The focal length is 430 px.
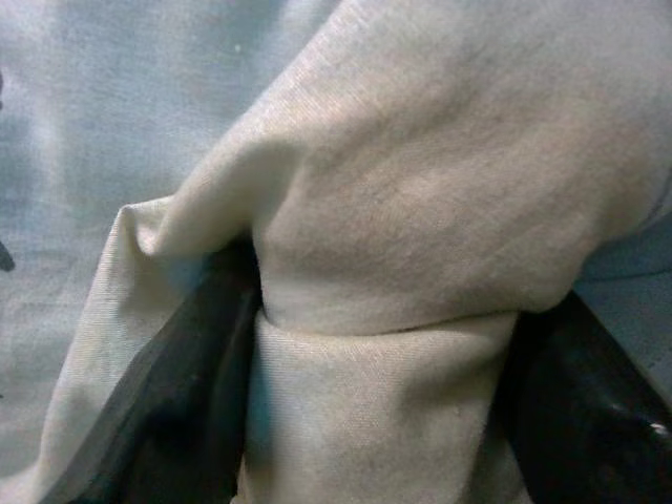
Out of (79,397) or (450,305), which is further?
(79,397)

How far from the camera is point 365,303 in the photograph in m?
0.07

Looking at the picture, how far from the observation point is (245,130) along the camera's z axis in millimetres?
62

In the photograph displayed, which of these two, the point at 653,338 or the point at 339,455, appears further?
the point at 653,338

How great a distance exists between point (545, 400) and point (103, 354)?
0.265 ft

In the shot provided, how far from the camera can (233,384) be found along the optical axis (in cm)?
6.9

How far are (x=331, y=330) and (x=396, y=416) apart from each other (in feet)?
0.05

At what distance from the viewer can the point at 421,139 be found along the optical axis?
57mm

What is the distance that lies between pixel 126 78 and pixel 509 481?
10.1cm

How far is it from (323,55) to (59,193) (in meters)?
0.06

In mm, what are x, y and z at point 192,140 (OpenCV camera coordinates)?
(-28, -21, 83)

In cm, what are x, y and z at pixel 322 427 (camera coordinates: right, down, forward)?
(-0.2, 2.8, 6.6)

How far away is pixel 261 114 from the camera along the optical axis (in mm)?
61

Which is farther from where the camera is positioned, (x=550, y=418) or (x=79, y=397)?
(x=79, y=397)

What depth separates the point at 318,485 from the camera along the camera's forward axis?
6.6 cm

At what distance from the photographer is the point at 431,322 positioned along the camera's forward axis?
6.7 cm

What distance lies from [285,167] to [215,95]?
3.1cm

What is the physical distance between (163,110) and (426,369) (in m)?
0.07

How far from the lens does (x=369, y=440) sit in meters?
0.06

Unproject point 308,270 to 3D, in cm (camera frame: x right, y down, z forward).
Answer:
(-0.4, 0.4, 6.5)

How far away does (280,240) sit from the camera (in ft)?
0.22
